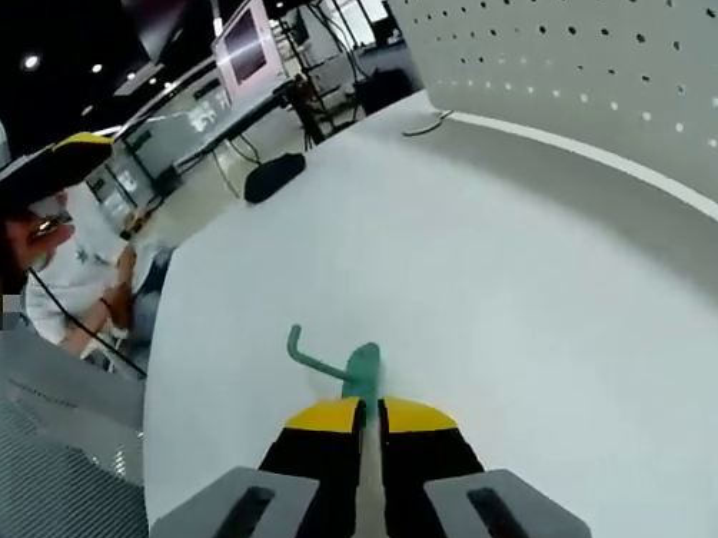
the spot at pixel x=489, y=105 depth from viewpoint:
24 centimeters
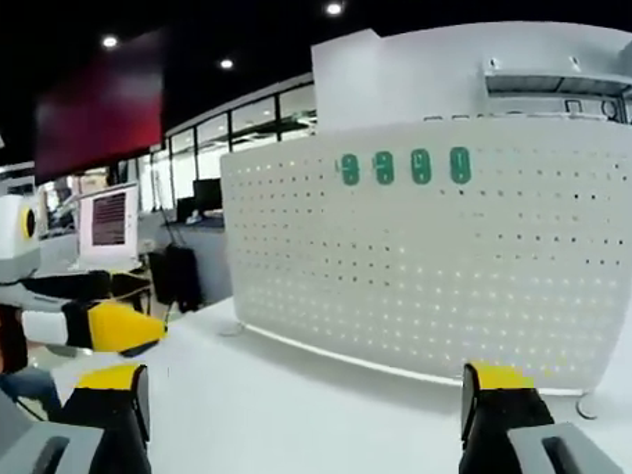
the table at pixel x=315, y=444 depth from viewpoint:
29 centimeters
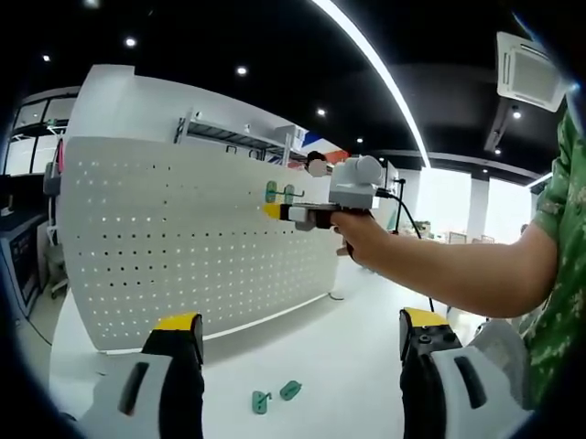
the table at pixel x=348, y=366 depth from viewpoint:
30 centimeters
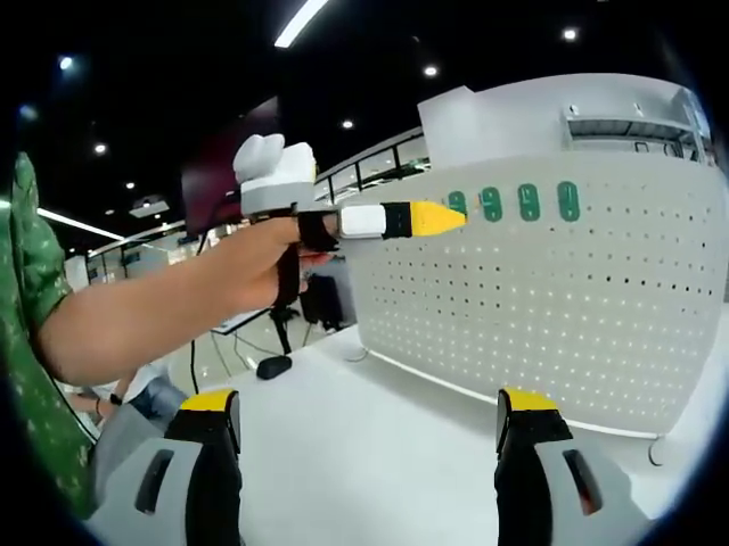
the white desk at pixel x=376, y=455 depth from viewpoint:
28 centimeters
